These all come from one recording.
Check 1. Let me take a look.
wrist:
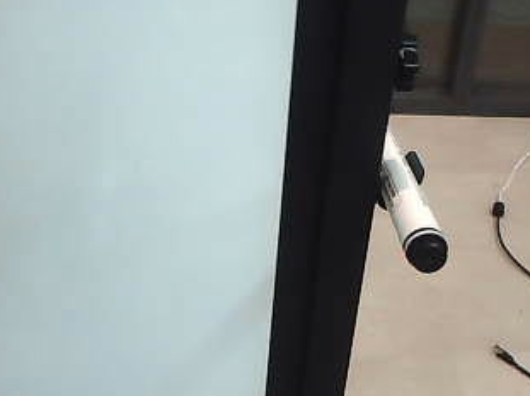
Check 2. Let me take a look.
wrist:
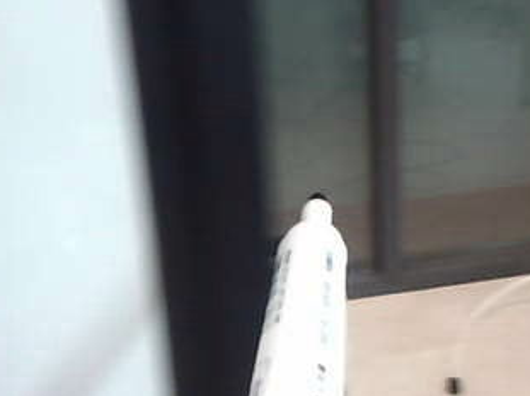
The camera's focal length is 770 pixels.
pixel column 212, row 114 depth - 21.0 centimetres
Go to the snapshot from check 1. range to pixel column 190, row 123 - 29.4 centimetres
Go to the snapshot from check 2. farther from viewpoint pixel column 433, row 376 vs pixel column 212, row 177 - Pixel column 433, row 376
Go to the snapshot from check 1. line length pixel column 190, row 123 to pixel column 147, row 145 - 1.9 centimetres
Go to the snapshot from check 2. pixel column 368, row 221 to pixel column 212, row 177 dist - 189.1 centimetres
